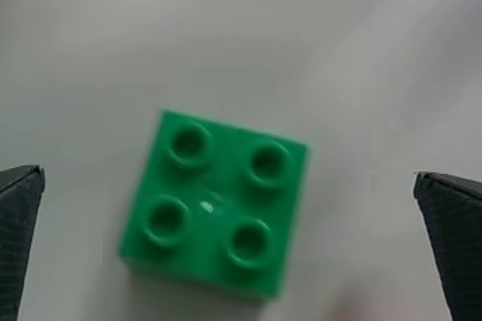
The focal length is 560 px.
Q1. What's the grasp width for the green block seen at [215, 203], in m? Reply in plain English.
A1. The breadth of the green block seen at [215, 203] is about 0.032 m.

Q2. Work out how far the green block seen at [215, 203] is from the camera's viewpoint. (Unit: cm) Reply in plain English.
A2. From the viewpoint of this photo, the green block seen at [215, 203] is 11.3 cm away.

